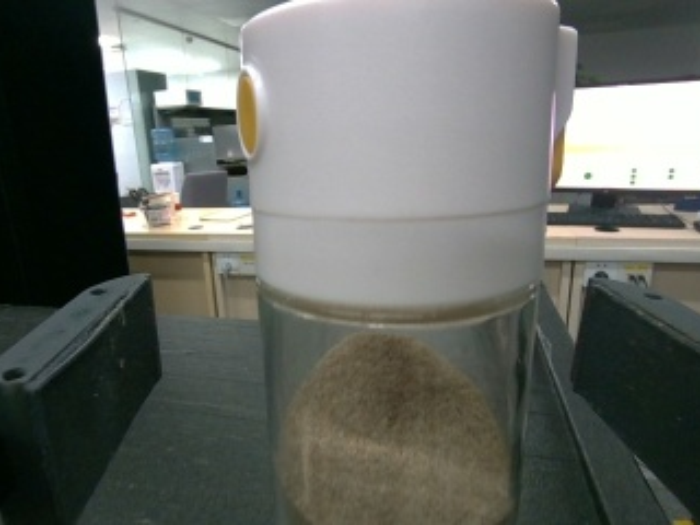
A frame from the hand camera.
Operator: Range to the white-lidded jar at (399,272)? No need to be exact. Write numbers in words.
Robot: Eight centimetres
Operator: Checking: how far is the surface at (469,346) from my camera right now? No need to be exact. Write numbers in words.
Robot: Nine centimetres
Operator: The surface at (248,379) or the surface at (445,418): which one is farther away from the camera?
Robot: The surface at (248,379)
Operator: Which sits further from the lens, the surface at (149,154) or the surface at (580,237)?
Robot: The surface at (149,154)
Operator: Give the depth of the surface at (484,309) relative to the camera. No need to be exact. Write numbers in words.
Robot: Nine centimetres
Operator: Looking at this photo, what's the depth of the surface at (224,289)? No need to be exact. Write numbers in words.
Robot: One hundred sixty-seven centimetres
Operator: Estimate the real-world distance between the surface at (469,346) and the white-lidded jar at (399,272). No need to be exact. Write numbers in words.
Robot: Two centimetres
